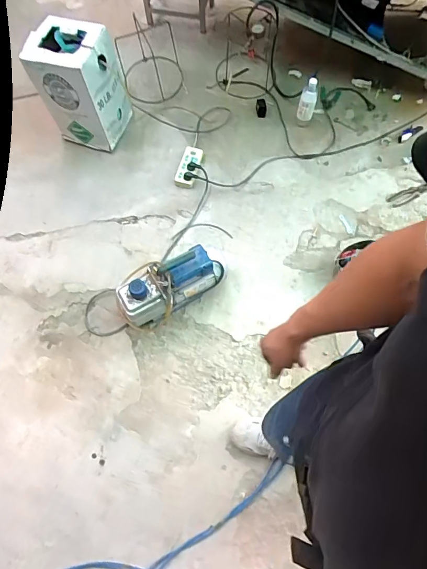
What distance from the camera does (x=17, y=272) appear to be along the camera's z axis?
1484 mm

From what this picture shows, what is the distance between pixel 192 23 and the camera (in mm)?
1798

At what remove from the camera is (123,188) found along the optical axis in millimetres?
1586

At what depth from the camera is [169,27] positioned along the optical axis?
66.65 inches

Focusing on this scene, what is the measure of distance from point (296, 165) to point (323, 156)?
120 millimetres

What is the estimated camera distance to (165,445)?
1270 millimetres

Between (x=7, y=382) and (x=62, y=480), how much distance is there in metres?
0.374

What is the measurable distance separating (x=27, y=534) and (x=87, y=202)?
112.2 cm

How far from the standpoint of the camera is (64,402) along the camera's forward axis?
131.9cm

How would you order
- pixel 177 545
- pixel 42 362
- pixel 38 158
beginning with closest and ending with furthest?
1. pixel 177 545
2. pixel 42 362
3. pixel 38 158

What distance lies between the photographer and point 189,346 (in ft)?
4.521

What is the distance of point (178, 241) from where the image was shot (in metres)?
1.537

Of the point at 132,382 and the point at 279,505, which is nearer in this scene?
the point at 279,505

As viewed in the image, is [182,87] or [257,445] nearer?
[257,445]

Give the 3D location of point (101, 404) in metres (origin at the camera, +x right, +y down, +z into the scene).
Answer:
(-0.369, 0.395, 1.313)

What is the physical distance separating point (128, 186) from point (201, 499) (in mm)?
1152

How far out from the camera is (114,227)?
1541 millimetres

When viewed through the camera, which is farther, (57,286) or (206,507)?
(57,286)

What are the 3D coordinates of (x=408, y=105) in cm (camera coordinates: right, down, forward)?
(83.6, -76.7, 171.4)

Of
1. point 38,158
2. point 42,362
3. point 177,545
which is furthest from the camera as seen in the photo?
point 38,158

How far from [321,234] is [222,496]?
97.3 cm

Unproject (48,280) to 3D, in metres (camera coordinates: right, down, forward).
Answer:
(-0.607, -0.014, 1.469)

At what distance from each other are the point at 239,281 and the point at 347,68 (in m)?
1.031
